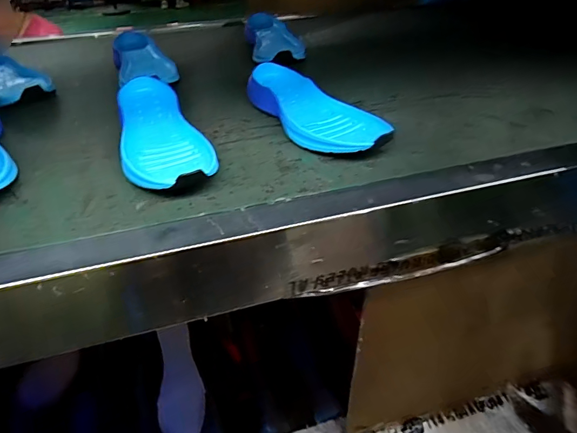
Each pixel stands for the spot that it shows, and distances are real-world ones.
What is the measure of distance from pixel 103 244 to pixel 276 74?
338 mm

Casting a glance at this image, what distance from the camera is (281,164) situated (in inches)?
17.49

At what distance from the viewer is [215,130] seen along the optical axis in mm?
491

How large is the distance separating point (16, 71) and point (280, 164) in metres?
0.482

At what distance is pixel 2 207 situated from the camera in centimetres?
37.1

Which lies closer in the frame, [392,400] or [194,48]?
[392,400]

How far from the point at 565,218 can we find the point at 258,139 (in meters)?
0.553

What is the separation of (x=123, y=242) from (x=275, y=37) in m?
0.512

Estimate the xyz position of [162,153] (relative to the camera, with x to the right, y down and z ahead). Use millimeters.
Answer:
(-139, -69, 419)

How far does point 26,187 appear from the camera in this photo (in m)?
0.395

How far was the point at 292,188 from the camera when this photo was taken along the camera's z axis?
409mm

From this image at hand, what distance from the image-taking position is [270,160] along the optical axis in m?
0.448

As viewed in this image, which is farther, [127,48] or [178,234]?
[127,48]

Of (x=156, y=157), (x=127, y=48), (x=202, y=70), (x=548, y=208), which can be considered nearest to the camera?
(x=156, y=157)

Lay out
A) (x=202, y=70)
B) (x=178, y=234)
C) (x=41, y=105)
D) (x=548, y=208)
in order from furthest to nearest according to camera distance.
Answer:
(x=202, y=70)
(x=548, y=208)
(x=41, y=105)
(x=178, y=234)

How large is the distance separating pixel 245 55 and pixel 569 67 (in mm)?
590

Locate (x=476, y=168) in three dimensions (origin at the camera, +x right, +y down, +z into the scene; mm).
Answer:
(194, -53, 429)

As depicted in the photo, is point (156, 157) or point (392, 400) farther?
point (392, 400)

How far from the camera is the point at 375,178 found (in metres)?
0.427

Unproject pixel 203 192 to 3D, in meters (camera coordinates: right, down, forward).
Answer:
(-0.088, -0.026, 0.401)

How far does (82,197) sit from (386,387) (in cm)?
45.3

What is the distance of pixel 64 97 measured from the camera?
0.576 m

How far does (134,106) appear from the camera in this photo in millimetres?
490
